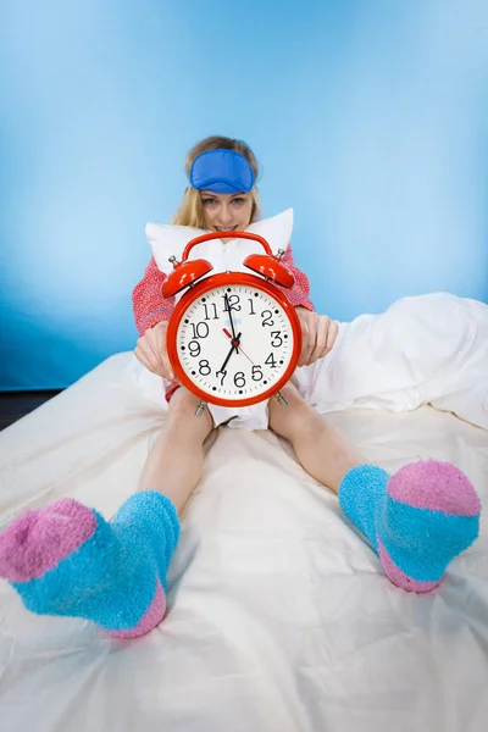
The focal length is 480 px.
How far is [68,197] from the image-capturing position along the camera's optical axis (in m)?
2.35

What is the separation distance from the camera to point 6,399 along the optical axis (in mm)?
2480

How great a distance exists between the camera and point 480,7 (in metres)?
2.21

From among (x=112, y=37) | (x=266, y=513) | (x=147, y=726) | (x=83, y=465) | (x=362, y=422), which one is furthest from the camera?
(x=112, y=37)

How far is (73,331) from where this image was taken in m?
2.52

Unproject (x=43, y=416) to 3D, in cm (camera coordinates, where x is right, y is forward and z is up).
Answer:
(-56, 133, -14)

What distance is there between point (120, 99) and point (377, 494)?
2.25 metres

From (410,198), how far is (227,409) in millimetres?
1843

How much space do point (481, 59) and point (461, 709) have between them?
2703 millimetres

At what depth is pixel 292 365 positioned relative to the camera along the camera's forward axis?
809mm

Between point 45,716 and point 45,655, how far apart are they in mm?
90

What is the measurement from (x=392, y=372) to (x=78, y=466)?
0.85m

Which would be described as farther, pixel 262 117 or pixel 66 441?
pixel 262 117

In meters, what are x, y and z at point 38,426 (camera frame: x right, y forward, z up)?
(-0.55, 1.26, -0.16)

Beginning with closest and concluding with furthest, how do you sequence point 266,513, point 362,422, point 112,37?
point 266,513 < point 362,422 < point 112,37

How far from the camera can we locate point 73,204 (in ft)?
7.75

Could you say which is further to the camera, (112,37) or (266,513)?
(112,37)

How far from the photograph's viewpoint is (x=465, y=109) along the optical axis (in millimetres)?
2334

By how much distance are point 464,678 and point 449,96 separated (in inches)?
100

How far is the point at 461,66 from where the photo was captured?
2.28 meters

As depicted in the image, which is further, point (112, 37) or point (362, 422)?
point (112, 37)

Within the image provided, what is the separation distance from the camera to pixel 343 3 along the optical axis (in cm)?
217

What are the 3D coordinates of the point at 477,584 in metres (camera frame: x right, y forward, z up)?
(0.32, 0.65, -0.30)
